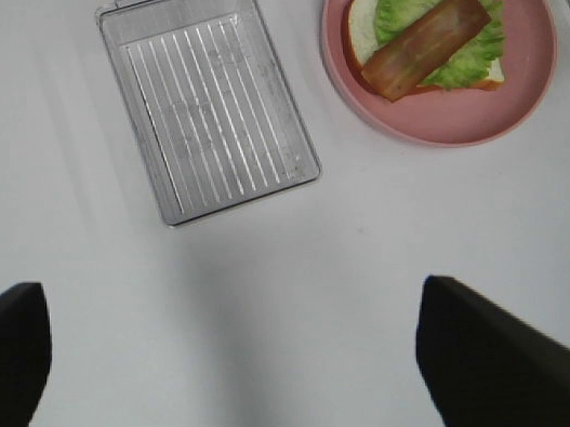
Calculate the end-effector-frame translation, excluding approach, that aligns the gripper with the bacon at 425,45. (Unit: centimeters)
Shift 17.3 centimeters to the right and 1.3 centimeters up.

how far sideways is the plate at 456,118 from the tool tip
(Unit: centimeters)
I'd say 20.7 centimeters to the right.

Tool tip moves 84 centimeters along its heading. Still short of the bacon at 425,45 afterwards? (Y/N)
N

